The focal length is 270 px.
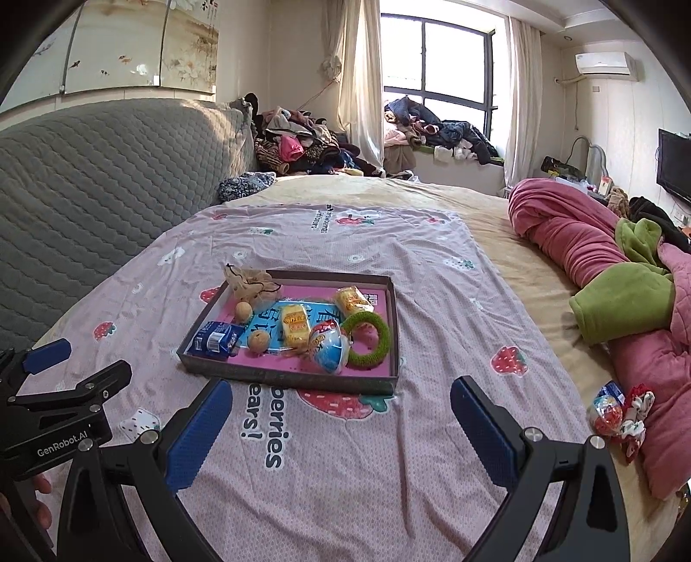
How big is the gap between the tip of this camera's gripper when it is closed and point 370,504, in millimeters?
163

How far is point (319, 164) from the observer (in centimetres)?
170.8

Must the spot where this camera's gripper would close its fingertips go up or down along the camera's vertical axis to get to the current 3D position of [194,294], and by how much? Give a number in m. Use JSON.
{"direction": "up", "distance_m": 0.052}

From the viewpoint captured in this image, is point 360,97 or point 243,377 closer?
point 243,377

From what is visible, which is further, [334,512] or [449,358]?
[449,358]

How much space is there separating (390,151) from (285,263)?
90.50 inches

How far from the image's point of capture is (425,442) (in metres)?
0.249

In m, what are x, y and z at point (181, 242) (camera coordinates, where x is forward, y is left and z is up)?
(0.655, 0.471, 0.175)

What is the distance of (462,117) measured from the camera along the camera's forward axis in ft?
8.161

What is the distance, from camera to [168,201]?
81.6 cm

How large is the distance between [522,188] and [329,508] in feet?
3.272

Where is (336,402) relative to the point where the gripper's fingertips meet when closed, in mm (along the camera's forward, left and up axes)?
(173, 9, -83)

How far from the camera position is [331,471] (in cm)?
22.1

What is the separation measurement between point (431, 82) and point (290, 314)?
3.530 meters

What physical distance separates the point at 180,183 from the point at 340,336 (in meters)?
1.025

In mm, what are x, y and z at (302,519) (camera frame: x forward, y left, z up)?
(177, 36, -194)

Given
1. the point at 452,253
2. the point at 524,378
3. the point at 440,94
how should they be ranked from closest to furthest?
the point at 524,378, the point at 452,253, the point at 440,94

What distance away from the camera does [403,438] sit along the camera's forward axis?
0.831 feet

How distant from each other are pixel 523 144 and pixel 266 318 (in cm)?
301.3

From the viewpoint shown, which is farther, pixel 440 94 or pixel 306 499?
pixel 440 94

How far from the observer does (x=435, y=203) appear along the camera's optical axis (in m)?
1.067

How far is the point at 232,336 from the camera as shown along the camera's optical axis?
36.6cm

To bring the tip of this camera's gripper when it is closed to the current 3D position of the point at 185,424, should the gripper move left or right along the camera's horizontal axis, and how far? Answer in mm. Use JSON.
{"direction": "left", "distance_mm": 55}

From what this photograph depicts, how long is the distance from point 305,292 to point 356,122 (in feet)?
7.437

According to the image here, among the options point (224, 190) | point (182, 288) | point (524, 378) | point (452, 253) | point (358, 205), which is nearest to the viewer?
point (524, 378)

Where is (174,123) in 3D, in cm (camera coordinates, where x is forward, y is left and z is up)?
(76.9, 72.5, 76.8)

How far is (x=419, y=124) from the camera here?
227.5 cm
